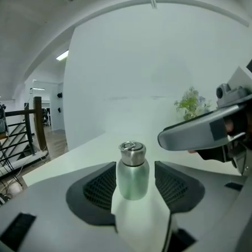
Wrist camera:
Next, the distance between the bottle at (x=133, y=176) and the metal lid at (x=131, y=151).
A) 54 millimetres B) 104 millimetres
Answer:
A
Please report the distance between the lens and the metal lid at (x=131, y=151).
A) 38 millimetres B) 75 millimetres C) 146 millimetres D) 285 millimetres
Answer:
C
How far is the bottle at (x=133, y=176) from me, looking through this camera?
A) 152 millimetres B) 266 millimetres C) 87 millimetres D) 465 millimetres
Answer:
A
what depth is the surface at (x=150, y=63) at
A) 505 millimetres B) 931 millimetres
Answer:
A
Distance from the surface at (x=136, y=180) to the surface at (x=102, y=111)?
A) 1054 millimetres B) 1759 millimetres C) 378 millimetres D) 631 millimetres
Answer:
D
